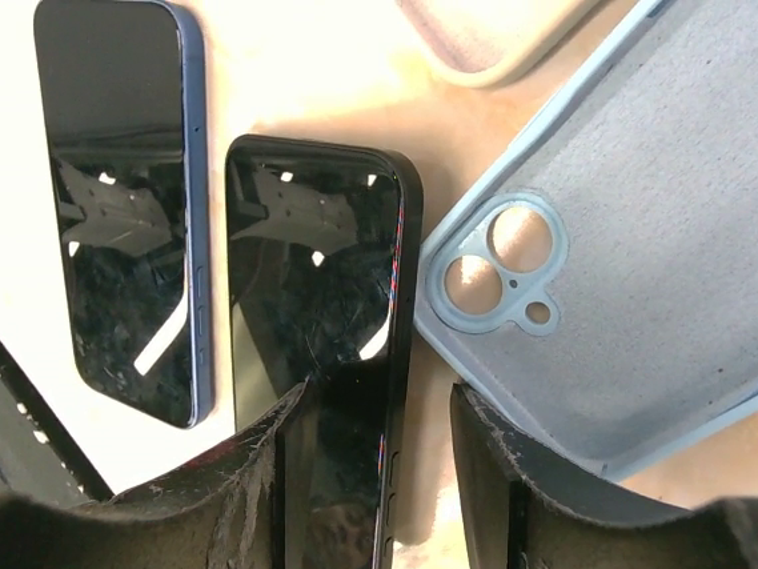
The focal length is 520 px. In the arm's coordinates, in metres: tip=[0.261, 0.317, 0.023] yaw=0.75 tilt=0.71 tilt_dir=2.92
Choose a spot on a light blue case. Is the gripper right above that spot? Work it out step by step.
Light blue case: at (670, 167)
Where the gripper would land: (386, 395)
Error right in the picture ≈ 0.064 m
Error up in the picture ≈ 0.064 m
Picture right, in the arm's axes = (cos(yaw), sin(yaw)) = (cos(0.75), sin(0.75)) = (0.732, 0.682)
Picture up, in the arm's axes = (-sin(yaw), cos(yaw)) = (-0.682, 0.732)
Move = error right · picture right + error up · picture up = 0.064 · (0.732, 0.682) + 0.064 · (-0.682, 0.732) = (0.003, 0.090) m
New position = tip + move = (0.261, 0.317) + (0.003, 0.090) = (0.264, 0.407) m
Distance to move = √(0.003² + 0.090²) = 0.090 m
Lined up (within 0.02 m)? 0.090 ≥ 0.02, so no
